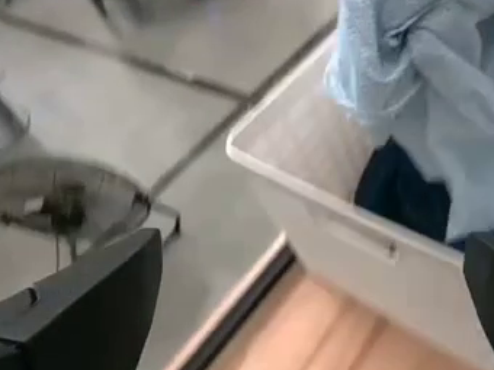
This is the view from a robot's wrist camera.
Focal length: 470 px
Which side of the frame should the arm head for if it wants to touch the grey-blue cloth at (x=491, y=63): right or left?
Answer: right
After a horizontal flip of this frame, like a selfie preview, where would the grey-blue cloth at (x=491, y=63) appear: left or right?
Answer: left
